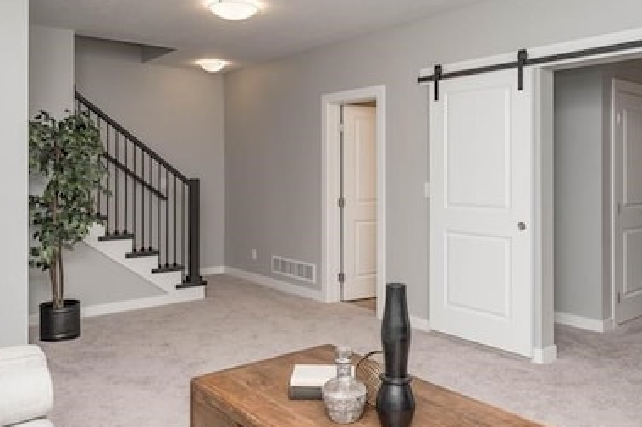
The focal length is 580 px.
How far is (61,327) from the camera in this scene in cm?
464

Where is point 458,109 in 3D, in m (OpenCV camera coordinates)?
(1.06, -0.81, 4.45)

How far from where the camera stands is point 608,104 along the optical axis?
4826 mm

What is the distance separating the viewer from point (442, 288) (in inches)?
185

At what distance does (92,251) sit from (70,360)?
1.44m

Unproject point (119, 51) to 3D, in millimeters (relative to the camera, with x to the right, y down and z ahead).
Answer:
(-2308, -1858, 6565)

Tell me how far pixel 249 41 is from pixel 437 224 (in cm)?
251

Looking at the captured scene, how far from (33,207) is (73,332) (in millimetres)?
1033

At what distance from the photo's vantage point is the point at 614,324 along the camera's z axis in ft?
16.3

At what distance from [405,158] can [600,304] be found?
6.57ft

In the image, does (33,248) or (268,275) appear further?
(268,275)

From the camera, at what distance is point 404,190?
503 cm

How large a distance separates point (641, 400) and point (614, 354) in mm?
894

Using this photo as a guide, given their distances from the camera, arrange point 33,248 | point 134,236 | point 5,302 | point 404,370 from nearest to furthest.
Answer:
point 404,370, point 5,302, point 33,248, point 134,236

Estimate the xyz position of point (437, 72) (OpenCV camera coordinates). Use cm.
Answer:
(93, -112, 453)

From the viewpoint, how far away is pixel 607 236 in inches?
193

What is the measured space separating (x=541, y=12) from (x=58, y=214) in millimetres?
3849

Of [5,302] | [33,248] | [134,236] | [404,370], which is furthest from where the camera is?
[134,236]

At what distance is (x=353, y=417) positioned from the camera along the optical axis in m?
2.02

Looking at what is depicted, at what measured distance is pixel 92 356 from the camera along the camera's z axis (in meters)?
4.24

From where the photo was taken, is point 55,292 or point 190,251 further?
point 190,251

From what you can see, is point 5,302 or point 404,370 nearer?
point 404,370

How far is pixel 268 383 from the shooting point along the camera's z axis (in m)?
2.38
